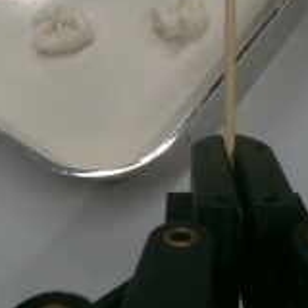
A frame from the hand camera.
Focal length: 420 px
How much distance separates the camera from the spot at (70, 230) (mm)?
approximately 140 mm
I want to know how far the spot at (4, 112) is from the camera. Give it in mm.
approximately 162 mm
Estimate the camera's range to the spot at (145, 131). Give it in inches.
approximately 6.1 in
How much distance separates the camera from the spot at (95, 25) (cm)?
approximately 18.3 cm
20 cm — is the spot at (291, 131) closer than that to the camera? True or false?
true
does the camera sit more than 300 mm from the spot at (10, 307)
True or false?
false
